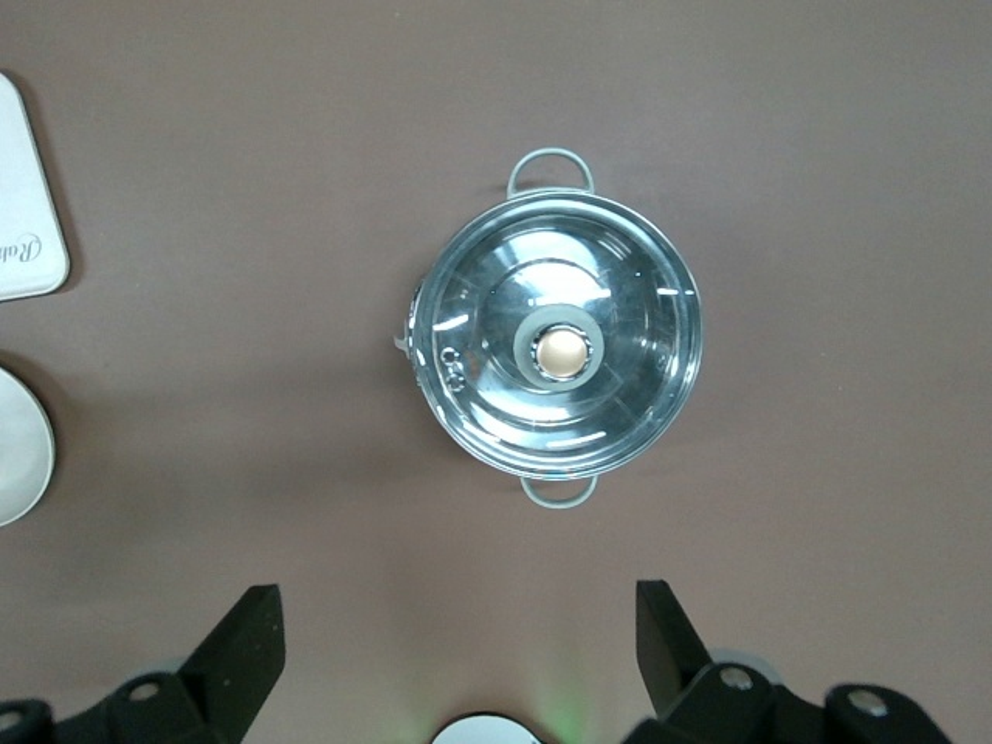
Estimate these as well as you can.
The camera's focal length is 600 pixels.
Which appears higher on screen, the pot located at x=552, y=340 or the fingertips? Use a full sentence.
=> In the 2D image, the pot located at x=552, y=340 appears higher than the fingertips.
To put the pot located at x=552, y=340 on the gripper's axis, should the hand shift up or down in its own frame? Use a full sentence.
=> To aim directly at the pot located at x=552, y=340, the end effector must shift, in its own frame, up.
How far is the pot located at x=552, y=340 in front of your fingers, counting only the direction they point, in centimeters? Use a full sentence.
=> Moving straight along its axis, the tool tip reaches the level of the pot located at x=552, y=340 after 29.8cm.
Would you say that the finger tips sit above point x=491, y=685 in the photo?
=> Yes.
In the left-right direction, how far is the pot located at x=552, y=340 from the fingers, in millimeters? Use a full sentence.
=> The TCP must translate sideways to align with the pot located at x=552, y=340, by 53mm to the right.
